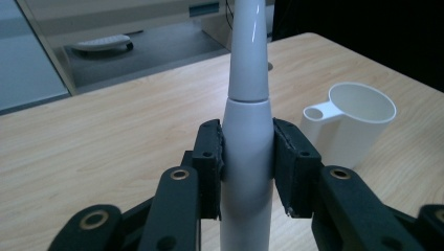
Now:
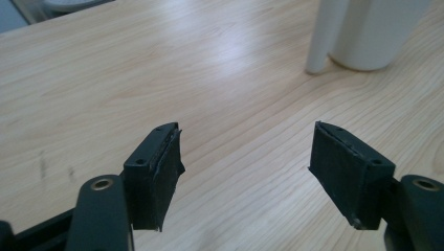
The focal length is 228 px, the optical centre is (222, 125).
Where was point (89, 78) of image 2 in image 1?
[116, 157]
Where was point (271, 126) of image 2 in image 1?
hidden
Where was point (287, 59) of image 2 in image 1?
hidden
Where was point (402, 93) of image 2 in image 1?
hidden
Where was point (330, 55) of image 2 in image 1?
hidden
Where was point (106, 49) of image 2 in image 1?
[131, 129]
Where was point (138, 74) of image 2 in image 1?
[157, 157]
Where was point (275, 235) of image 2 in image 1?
out of view
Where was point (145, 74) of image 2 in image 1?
[162, 158]
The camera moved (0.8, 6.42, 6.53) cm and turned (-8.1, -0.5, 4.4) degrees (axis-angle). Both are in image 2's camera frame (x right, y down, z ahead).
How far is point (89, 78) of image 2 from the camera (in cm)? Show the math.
Same point in image 1: (116, 157)
Lens distortion: small
Without the rotation = (116, 157) rotated by (8.1, 0.5, -4.4) degrees = (121, 132)
Disparity in y = 132 - 78 = 54 px
Pixels from centre = 132 - 125 = 7 px
Depth = (focal length * move down - pixels from centre * move ahead) / disparity = (228 * 6.42 - 7 * 6.53) / 54 = (1463.76 - 45.71) / 54 = 1418.05 / 54 = 26.3 cm
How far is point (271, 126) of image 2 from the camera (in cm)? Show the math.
Same point in image 1: hidden, so can't triangulate
Depth by eye: about 20.7 cm
